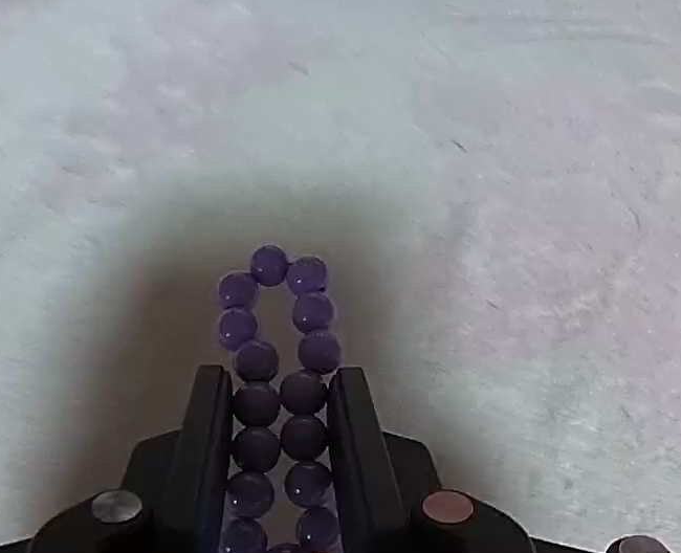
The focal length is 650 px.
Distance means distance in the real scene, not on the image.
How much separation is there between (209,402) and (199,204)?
0.118 meters

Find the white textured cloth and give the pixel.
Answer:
[473, 107]

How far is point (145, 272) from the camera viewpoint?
19.8cm

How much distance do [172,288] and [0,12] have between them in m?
0.232

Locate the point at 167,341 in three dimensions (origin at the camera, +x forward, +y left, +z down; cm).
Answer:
(18.3, 5.0, 2.0)

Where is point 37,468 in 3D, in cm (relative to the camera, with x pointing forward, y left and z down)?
(16.0, 8.3, 5.5)

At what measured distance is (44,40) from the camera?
0.280 metres

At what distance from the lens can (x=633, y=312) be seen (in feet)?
0.601

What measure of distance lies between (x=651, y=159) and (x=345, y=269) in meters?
0.123

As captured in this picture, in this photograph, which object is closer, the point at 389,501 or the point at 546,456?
the point at 389,501

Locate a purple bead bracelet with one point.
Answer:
[282, 411]

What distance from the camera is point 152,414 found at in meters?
0.170

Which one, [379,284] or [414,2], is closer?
[379,284]

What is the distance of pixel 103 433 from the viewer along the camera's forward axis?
0.167 meters

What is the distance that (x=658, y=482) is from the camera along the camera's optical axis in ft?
0.505

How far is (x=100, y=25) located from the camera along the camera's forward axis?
0.924 ft

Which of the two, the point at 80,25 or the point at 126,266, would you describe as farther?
the point at 80,25

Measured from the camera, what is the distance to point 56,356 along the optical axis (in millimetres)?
181

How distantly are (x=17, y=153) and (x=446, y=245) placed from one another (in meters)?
0.174
